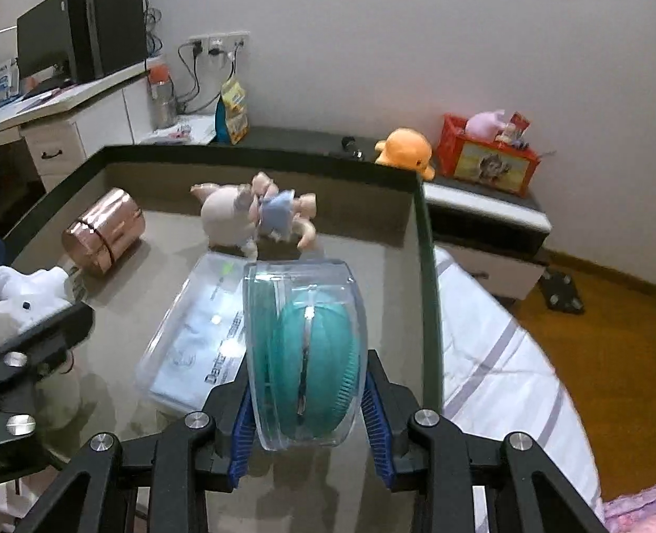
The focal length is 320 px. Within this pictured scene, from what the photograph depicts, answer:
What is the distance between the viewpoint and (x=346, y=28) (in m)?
0.881

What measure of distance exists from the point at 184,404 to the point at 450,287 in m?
0.183

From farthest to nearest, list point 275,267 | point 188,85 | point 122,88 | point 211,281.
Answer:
point 188,85
point 122,88
point 211,281
point 275,267

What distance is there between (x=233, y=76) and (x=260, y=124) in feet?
0.753

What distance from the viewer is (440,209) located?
901 mm

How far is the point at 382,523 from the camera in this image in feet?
0.363

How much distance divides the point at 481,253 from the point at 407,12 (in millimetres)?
838

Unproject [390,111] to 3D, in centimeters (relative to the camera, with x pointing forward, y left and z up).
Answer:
(107.7, -23.4, 56.7)

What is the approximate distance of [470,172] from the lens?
97.2cm

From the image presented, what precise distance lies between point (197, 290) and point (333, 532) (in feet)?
0.443

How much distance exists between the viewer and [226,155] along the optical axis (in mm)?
233

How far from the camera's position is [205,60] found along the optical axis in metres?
0.982

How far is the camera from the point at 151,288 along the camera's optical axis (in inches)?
7.60

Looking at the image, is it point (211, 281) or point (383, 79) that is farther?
point (383, 79)

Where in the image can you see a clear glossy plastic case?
(306, 353)

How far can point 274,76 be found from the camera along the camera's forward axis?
3.383ft

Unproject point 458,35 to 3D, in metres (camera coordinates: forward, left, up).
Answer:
(0.831, -0.456, 0.786)

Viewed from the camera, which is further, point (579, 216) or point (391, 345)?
point (579, 216)
